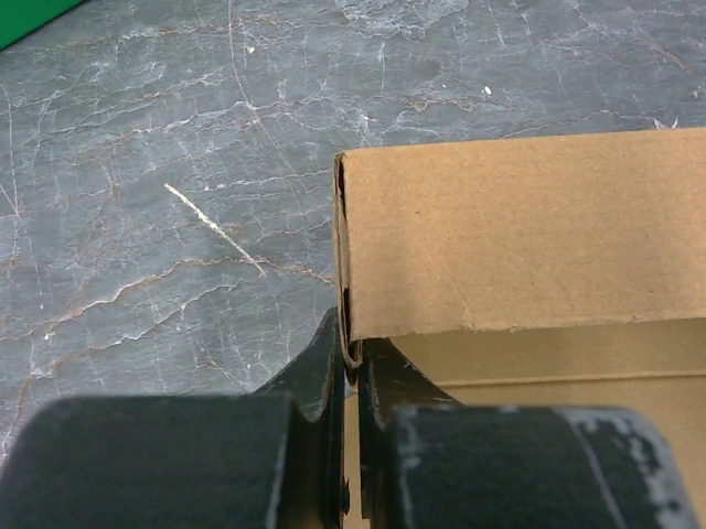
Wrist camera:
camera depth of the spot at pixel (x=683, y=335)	180 mm.
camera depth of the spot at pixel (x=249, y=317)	192 mm.
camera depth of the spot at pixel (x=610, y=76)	215 mm.
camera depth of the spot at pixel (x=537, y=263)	94 mm.
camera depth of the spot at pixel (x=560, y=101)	212 mm.
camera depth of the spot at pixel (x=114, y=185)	212 mm.
